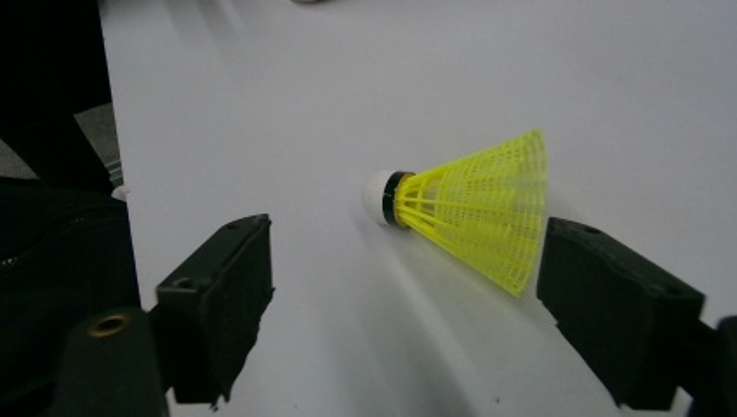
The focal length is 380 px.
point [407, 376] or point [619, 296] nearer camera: Point [619, 296]
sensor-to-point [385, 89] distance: 25.1 cm
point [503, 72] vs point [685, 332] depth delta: 18.1 cm
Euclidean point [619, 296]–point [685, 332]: 1.1 cm
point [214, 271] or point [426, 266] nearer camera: Point [214, 271]
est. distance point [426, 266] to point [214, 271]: 12.0 cm
